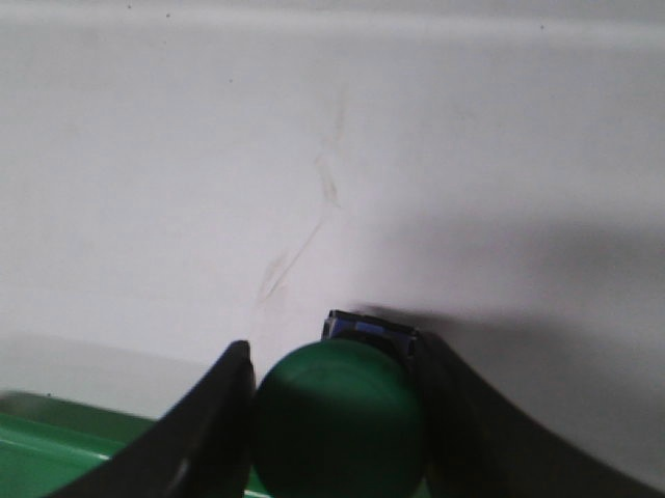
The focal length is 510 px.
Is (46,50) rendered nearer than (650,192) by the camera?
No

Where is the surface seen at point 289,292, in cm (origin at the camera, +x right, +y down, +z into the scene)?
(-1.6, 2.1, 19.9)

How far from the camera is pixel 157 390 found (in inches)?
7.99

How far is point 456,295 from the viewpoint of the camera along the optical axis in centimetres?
18.8

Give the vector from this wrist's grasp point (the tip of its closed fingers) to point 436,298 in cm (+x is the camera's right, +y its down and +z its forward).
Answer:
(3.7, -0.9, 7.3)

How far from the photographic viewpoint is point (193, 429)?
78 mm

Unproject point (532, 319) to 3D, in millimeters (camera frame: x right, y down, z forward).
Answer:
(72, 29, 183)

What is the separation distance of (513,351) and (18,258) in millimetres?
204

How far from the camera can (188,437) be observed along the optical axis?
0.076 metres

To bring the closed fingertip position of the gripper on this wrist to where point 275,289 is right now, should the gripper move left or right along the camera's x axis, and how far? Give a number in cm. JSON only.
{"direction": "left", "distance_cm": 2.4}

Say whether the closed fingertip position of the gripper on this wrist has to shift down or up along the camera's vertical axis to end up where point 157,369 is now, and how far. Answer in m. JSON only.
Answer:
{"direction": "down", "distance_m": 0.021}

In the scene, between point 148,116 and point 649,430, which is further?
point 148,116

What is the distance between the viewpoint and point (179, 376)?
0.202 meters

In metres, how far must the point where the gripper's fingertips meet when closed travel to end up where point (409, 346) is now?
0.055

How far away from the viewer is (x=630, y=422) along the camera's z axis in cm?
17.6

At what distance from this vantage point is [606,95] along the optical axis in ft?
0.603

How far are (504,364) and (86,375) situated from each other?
0.533 feet

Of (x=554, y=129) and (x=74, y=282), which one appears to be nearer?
(x=554, y=129)

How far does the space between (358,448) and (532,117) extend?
0.452 ft

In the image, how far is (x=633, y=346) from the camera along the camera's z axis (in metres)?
0.177

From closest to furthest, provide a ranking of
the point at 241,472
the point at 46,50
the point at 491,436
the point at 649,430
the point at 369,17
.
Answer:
the point at 491,436, the point at 241,472, the point at 649,430, the point at 369,17, the point at 46,50

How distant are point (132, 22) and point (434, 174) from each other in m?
0.143

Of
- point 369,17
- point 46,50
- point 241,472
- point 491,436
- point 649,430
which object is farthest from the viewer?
point 46,50

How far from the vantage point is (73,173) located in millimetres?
219

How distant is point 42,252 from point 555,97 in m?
0.214

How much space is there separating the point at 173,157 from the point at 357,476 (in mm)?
152

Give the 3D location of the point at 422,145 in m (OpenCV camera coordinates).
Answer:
(0.035, -0.035, 0.194)
